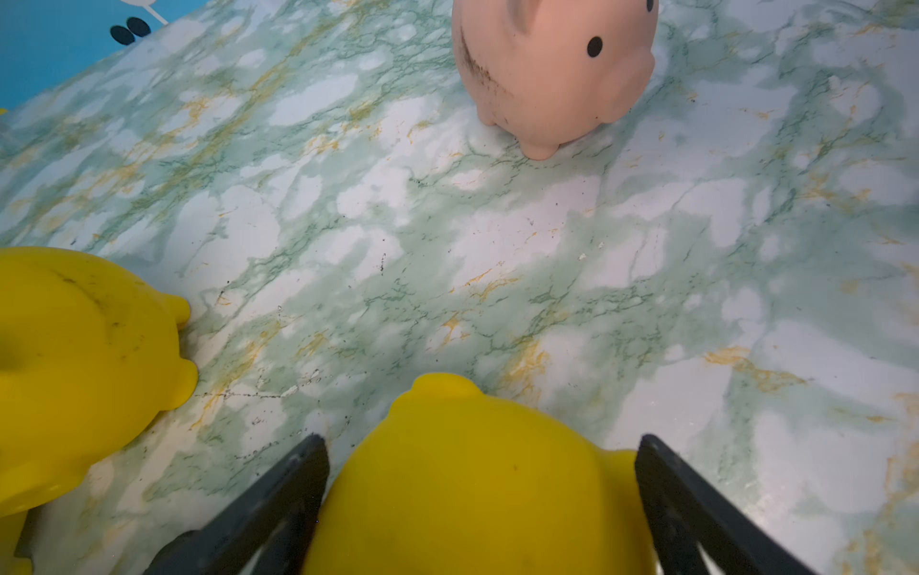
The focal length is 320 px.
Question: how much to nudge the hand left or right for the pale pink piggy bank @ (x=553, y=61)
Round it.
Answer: Just about 4 centimeters right.

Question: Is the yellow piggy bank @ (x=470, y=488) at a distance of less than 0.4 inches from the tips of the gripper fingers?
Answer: no

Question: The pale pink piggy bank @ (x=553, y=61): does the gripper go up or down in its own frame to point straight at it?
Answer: It's up in the gripper's frame.

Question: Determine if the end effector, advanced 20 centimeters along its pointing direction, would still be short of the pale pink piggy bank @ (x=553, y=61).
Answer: no

